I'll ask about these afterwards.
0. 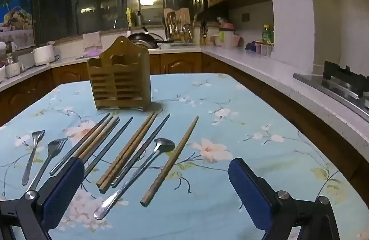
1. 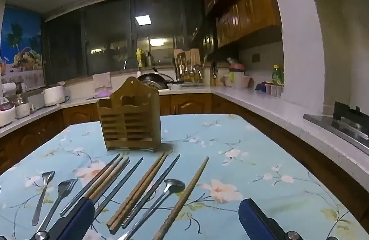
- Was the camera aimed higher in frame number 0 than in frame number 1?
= no
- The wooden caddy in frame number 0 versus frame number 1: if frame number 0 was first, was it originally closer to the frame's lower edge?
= no
